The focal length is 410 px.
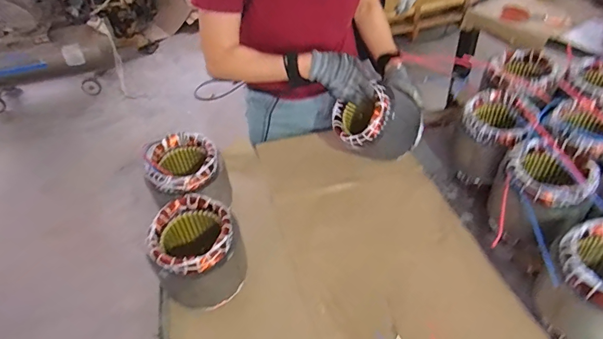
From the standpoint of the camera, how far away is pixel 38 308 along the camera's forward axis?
5.812ft

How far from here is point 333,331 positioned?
0.710 meters

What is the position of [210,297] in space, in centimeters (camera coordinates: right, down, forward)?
(-16.1, 22.7, 73.4)

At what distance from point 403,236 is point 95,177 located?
2.059 m

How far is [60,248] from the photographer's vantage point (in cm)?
202.5

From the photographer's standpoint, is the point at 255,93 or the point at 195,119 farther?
the point at 195,119

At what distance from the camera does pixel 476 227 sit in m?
0.850

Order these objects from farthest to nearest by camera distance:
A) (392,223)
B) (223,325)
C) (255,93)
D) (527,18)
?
(527,18) > (255,93) > (392,223) > (223,325)

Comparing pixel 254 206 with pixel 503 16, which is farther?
pixel 503 16

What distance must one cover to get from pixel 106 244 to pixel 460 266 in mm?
1723

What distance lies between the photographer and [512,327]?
687mm

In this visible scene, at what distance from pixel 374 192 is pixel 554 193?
34.7 centimetres

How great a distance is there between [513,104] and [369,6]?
427 millimetres

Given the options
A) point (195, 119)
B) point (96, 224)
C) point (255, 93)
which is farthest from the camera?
point (195, 119)

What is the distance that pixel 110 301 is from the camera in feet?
5.745

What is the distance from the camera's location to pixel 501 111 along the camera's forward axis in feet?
2.933

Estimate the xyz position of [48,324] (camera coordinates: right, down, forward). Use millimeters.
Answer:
(-1045, 637, 1708)

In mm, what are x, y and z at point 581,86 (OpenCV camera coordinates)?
(607, -180, 896)

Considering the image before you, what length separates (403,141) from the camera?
35.88 inches

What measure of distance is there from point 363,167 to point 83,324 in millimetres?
1406

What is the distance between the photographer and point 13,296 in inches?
71.90

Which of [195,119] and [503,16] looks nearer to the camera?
[503,16]

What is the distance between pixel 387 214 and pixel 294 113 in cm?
35.6
